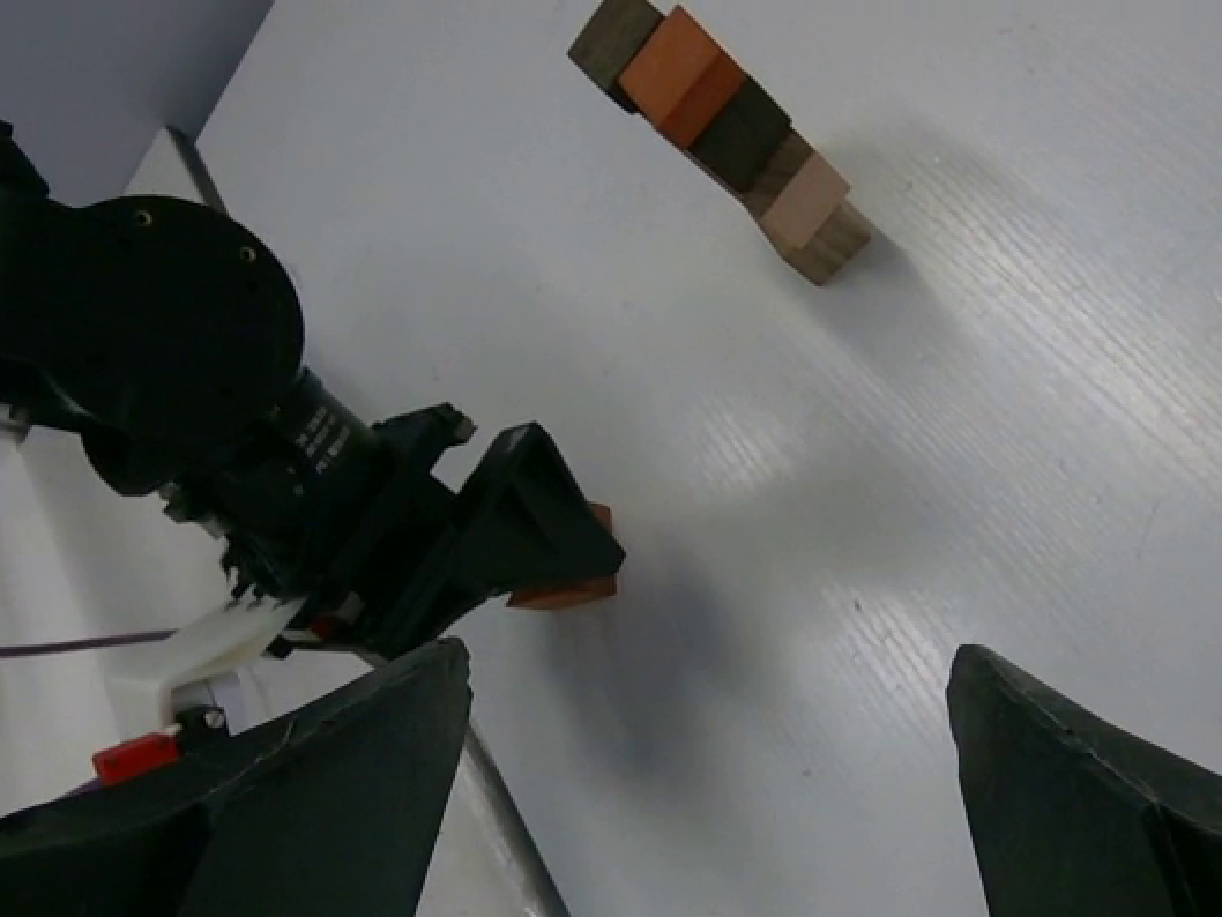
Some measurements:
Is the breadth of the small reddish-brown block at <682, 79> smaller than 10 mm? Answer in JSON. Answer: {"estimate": false}
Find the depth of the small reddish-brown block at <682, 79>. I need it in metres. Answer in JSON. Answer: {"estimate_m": 0.274}
